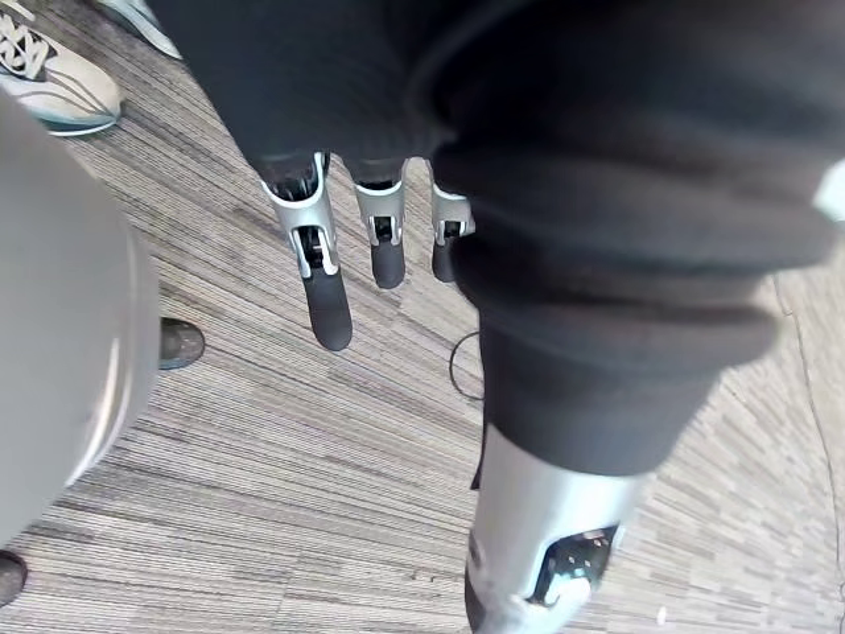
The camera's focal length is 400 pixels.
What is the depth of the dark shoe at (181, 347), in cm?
52.2
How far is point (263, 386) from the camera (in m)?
0.590
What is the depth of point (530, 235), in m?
0.066
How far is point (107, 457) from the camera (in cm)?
49.3
